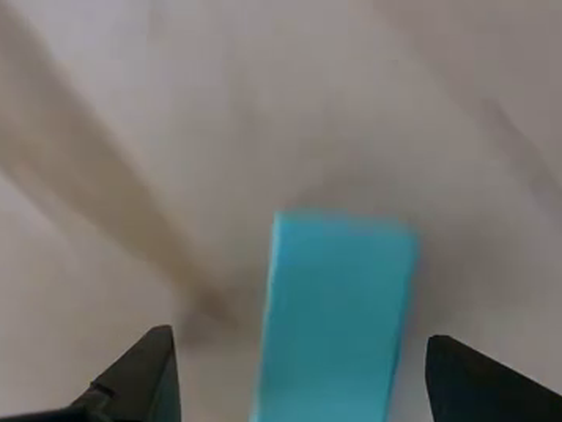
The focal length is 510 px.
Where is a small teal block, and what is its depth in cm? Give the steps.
Location: (345, 257)
Edges: (263, 348), (395, 365)
Size in pixels = √((395 − 263)² + (365 − 348)²) = 133 px
Real size ≈ 2.9 cm
Depth = focal length × real size ÷ size in pixels = 510 × 2.9 ÷ 133 = 11.1 cm
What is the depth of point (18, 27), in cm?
10.3
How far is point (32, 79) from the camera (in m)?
0.105
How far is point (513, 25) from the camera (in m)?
0.110
